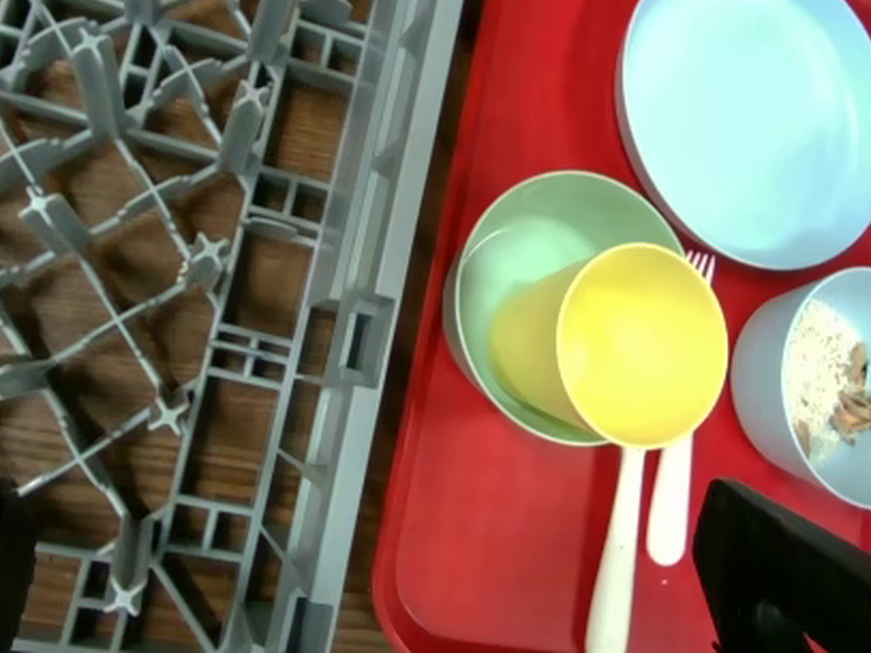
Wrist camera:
From where this photo was taken, how far away is the red tray located at <499, 495>?
A: 0.195 metres
B: 0.332 metres
B: 0.332 metres

Does the yellow cup located at <608, 341> measure wider than 0.059 metres across?
A: No
B: Yes
B: Yes

